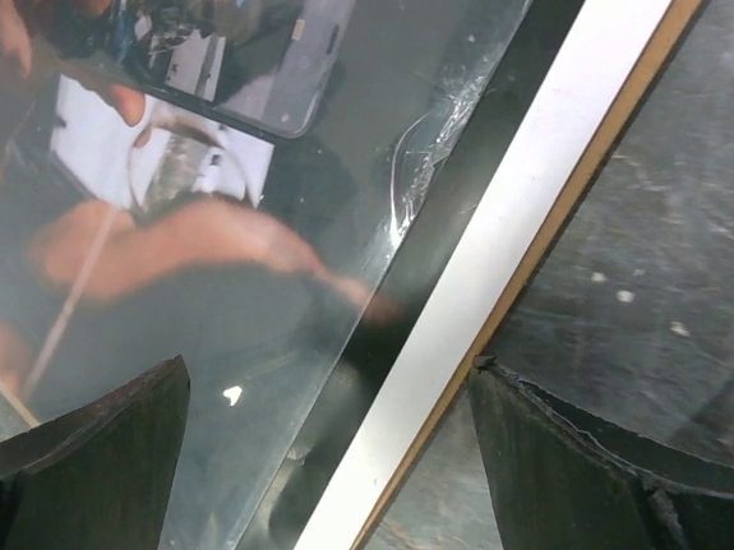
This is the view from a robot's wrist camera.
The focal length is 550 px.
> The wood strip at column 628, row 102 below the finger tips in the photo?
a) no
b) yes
a)
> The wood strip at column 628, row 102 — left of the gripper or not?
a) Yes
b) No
b)
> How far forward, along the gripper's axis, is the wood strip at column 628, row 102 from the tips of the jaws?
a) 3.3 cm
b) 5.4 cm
a)
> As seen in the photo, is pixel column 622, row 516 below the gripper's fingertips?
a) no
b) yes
b)
